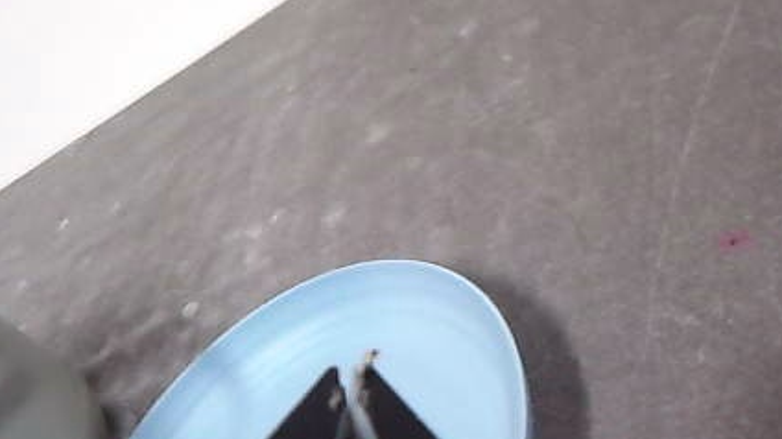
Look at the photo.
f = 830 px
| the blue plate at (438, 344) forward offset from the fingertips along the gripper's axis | 162 mm |
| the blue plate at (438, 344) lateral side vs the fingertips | Right |
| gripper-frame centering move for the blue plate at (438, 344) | Right by 34 mm / down by 82 mm |
